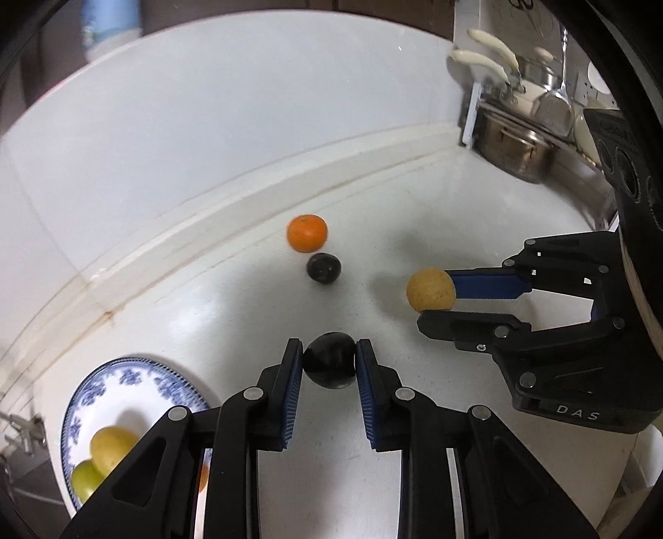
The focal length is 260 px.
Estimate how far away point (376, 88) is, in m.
0.28
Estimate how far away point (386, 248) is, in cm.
26.6
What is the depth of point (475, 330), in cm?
10.8
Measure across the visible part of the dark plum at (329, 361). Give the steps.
Actual span ≈ 2.9 cm
Edge pixels: (329, 332), (329, 389)
Span in pixels = 389 - 332 = 57 px
